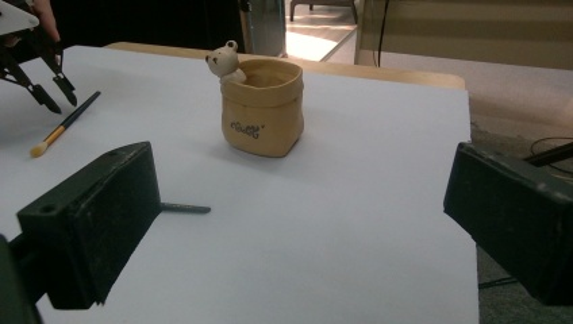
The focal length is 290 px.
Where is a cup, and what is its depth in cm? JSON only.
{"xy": [262, 107], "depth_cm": 26.2}
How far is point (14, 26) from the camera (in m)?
0.298
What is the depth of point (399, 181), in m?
0.259
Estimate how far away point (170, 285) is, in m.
0.196
